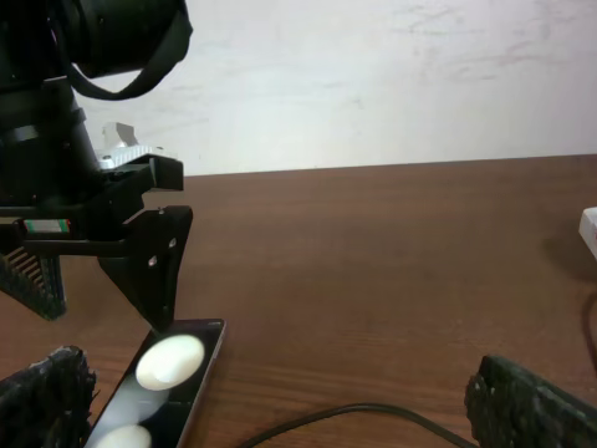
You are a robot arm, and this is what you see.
How far above or below the gripper's pointing line does the phone sit in the in-hand camera, in inches? Return JSON. Count up as positive.
Answer: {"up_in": -6.7}
If the gripper were to line up with the phone, would it shift left or right? Return JSON.
Answer: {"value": "left"}
Along the gripper's pointing direction, how far is the fingertip plane from the phone, in inches? Return JSON.
Answer: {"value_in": 5.1}
